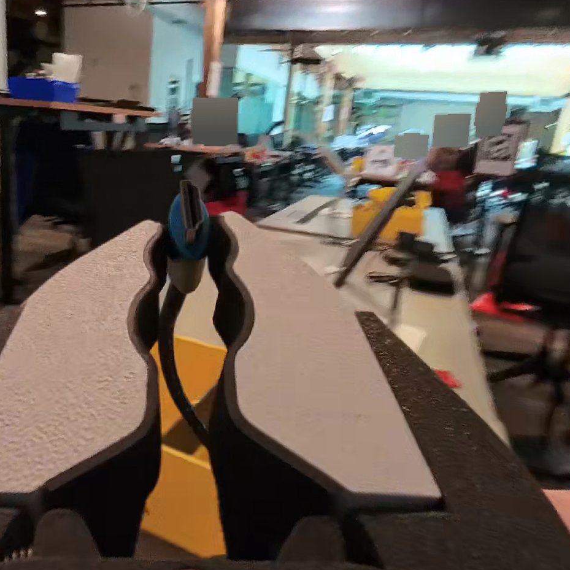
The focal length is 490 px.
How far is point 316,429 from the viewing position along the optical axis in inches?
2.96

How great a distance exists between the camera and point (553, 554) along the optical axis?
0.219ft

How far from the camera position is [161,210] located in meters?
1.696

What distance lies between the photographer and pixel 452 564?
0.207ft

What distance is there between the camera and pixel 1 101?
2140 millimetres

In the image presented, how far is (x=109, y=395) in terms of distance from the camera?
7.4 centimetres

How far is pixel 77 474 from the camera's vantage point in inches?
2.46

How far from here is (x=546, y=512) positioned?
0.234 ft
